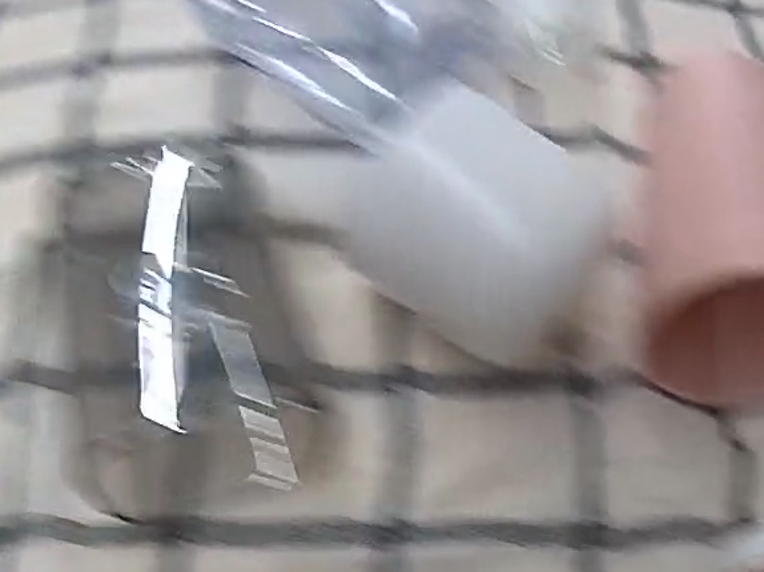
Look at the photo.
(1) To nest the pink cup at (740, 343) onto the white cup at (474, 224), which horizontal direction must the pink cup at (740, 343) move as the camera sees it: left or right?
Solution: left
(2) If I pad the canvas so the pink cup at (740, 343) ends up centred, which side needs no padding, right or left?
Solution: left
